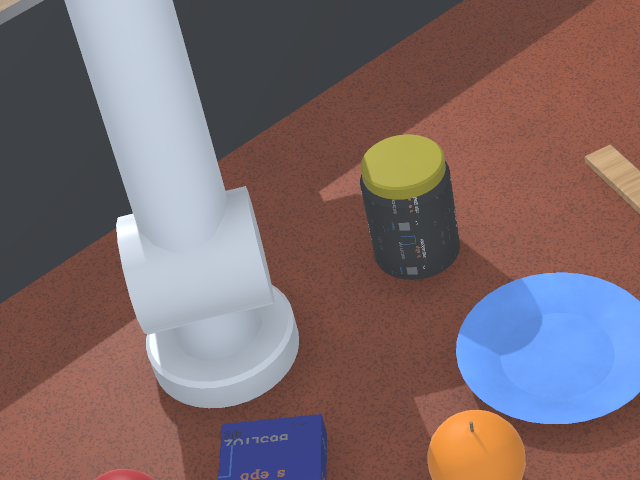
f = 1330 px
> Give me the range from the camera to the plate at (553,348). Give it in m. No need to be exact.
1.14
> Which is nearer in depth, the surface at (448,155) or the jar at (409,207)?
jar at (409,207)
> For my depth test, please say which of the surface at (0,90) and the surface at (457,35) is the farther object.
surface at (457,35)
